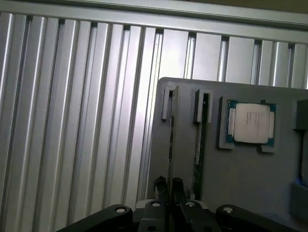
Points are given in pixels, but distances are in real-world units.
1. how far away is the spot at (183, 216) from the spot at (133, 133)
16.4 centimeters
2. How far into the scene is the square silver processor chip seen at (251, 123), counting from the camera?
23.3 centimeters
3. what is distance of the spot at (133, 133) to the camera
25.5 centimeters
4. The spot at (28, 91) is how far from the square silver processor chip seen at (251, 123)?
26.1 centimeters
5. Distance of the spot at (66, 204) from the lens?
24.7 centimeters
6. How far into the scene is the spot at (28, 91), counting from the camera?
25.8 centimeters
